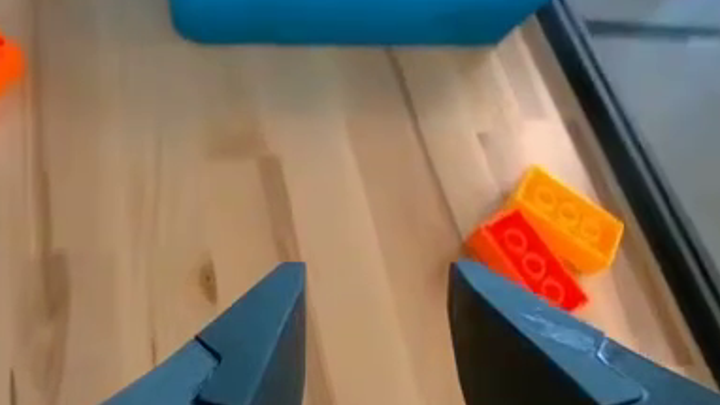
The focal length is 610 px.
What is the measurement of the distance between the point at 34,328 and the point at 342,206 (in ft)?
0.521

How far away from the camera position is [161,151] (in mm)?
313

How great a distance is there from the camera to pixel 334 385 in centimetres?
28.5

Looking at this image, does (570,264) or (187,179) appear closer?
(187,179)

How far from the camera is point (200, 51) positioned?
35.2 cm

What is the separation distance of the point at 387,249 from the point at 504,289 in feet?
0.773

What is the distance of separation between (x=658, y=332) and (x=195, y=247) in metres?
0.268

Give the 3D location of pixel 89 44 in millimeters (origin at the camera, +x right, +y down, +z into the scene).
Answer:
(-149, -87, 330)

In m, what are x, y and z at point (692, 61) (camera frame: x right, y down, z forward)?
(1.114, -0.476, 2.090)

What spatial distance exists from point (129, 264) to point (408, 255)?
5.61 inches

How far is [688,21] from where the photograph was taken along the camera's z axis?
2193 millimetres

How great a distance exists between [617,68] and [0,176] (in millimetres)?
1962

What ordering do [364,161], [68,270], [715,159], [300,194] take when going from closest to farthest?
1. [68,270]
2. [300,194]
3. [364,161]
4. [715,159]

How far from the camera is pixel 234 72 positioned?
1.157ft

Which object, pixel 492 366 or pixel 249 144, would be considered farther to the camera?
pixel 249 144

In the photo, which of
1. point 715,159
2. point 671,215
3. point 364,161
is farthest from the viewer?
point 715,159

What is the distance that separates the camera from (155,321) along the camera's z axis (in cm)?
27.2

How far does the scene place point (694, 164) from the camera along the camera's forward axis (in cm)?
184.2

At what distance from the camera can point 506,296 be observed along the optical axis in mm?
92

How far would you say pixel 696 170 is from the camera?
6.024ft

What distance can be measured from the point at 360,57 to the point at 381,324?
0.577ft

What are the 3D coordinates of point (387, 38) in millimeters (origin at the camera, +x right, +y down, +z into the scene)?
(17, -106, 395)

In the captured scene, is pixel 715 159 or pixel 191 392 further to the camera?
pixel 715 159
